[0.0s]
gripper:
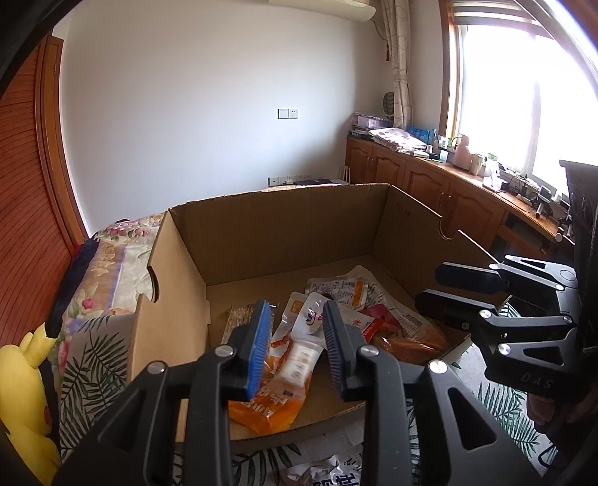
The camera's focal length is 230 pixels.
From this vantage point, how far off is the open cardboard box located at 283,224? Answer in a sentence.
The open cardboard box located at 283,224 is at a depth of 28.5 cm.
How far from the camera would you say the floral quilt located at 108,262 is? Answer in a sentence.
The distance between the lens and the floral quilt located at 108,262 is 63.7 cm.
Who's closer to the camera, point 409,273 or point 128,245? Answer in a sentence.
For point 409,273 versus point 128,245, closer to the camera is point 409,273.
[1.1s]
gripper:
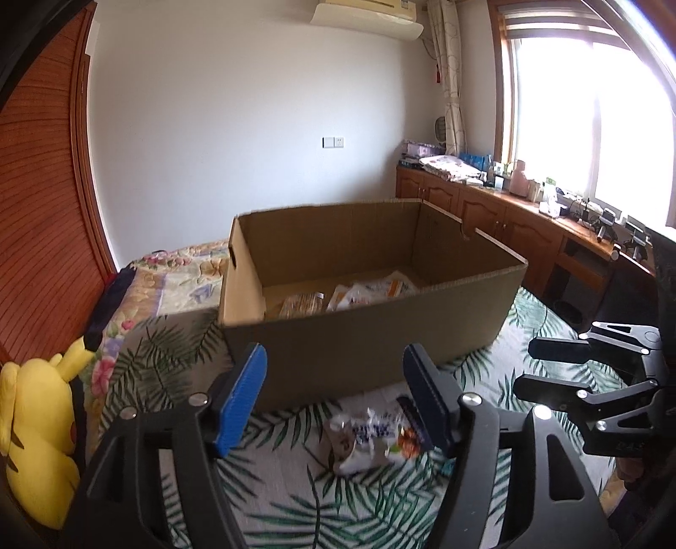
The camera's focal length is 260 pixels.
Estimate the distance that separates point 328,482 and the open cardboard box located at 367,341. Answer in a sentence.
Going straight from point 328,482 to the open cardboard box located at 367,341 covers 12.4 cm.
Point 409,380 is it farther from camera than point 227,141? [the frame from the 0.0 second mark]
nope
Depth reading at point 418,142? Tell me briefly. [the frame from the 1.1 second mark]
The depth of point 418,142 is 198.8 cm.
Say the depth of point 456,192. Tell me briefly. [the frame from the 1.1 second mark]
The depth at point 456,192 is 150.6 cm.
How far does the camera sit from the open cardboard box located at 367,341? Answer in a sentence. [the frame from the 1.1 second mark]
As far as I can tell, the open cardboard box located at 367,341 is 19.5 cm from the camera.
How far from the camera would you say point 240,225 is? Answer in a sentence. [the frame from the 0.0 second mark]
As far as I can tell, point 240,225 is 26.6 cm from the camera.
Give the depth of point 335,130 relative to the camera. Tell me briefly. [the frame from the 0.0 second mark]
Looking through the camera, point 335,130 is about 185.6 cm away.
